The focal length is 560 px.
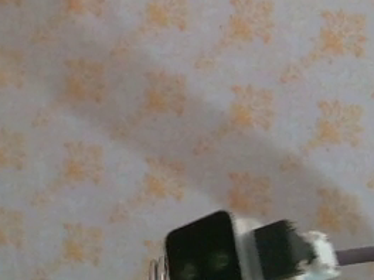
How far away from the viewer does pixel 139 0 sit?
604 millimetres

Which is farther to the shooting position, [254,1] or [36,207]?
[36,207]

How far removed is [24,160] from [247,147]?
255 millimetres

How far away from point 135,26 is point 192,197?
0.199 metres

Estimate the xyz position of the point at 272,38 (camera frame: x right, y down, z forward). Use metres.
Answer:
(0.090, -0.108, 0.593)

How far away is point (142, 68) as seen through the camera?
61.2cm

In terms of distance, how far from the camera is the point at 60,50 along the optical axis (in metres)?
0.620

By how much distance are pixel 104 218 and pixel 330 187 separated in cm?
25.2

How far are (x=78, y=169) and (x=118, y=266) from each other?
4.74 inches

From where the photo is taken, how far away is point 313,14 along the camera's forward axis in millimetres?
585

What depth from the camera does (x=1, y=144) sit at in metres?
0.640

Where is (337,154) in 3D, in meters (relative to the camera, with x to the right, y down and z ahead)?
(0.158, 0.015, 0.598)

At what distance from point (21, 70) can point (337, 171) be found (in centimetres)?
36.7

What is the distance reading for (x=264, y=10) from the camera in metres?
0.591

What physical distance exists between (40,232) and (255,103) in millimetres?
288

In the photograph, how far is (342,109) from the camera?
59.3cm

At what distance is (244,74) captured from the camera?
0.600m

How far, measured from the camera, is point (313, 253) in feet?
0.827

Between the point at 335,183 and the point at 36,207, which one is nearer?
the point at 335,183

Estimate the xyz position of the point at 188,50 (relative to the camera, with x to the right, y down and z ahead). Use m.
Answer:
(0.002, -0.098, 0.604)

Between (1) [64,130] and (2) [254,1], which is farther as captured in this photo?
(1) [64,130]
